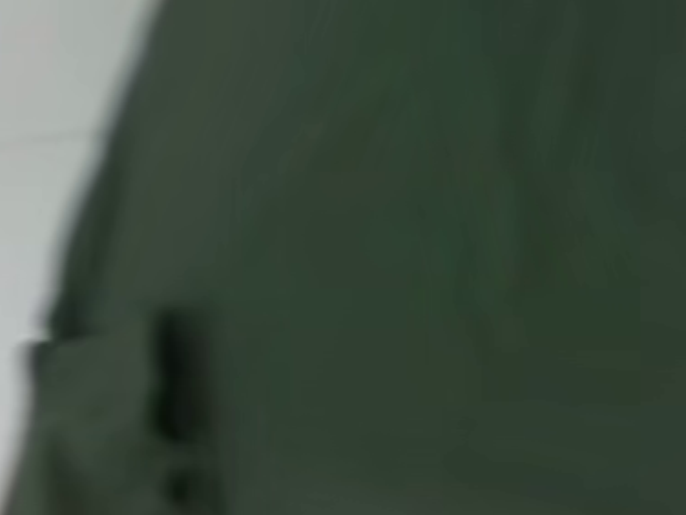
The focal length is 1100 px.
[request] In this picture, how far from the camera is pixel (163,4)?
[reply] About 61.5 cm from the camera.
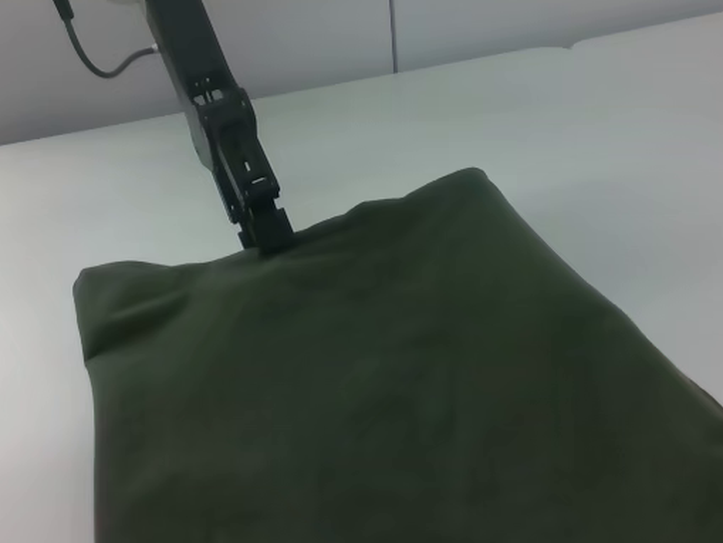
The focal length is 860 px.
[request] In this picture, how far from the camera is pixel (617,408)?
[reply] About 35.0 cm from the camera.
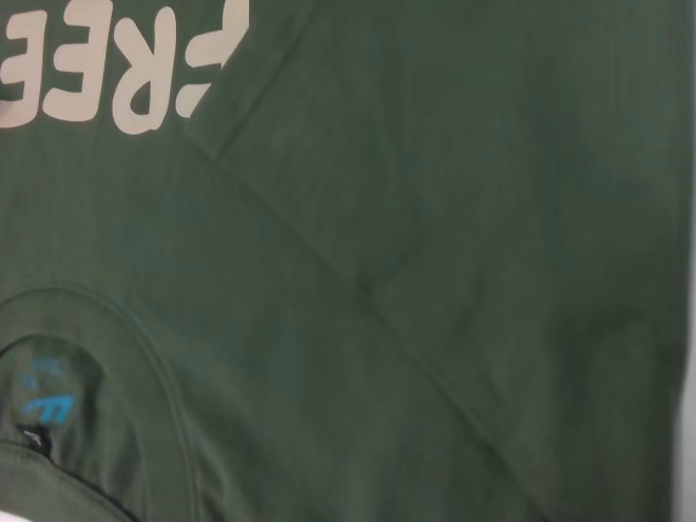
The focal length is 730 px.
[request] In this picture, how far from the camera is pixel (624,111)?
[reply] About 19.2 cm from the camera.
